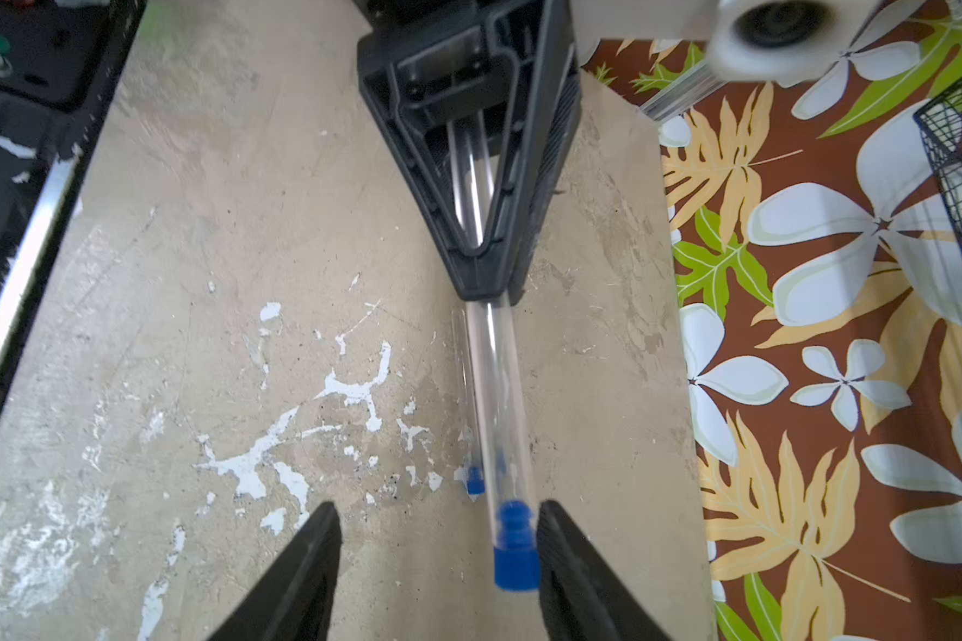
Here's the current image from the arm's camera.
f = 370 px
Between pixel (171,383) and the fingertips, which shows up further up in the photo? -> Pixel (171,383).
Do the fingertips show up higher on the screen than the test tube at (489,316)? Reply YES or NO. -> NO.
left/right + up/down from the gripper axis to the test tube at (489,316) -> 0.015 m right, 0.035 m up.
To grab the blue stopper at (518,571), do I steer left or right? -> Right.
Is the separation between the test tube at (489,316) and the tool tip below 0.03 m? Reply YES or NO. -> NO.
